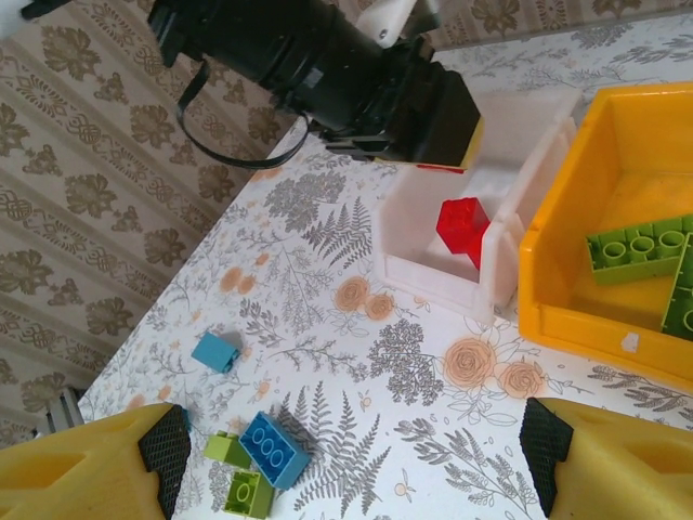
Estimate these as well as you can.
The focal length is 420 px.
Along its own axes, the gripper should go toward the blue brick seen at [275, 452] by 6.1cm left and 22.0cm down.
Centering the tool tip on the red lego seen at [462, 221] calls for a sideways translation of 9.4cm right.
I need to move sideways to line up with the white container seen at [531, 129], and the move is 15.4cm right.
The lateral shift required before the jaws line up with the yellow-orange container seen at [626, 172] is 21.7cm right.
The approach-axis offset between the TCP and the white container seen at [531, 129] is 29.7cm.
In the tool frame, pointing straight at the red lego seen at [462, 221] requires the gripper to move down.
